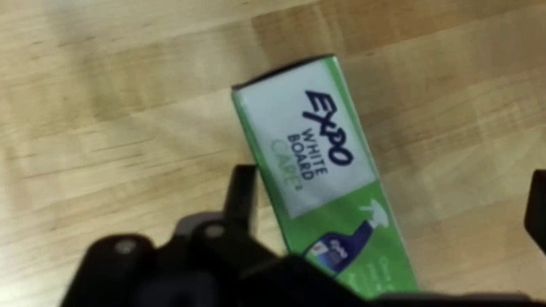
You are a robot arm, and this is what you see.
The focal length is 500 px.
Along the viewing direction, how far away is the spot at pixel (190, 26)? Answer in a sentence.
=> The camera is 0.212 m from the spot at pixel (190, 26).
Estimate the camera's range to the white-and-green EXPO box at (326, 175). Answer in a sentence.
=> I'd estimate 0.155 m.
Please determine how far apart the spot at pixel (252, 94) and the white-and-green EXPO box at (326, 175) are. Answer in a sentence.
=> My estimate is 0.034 m.
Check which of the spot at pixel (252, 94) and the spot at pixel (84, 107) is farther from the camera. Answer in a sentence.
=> The spot at pixel (84, 107) is further away.
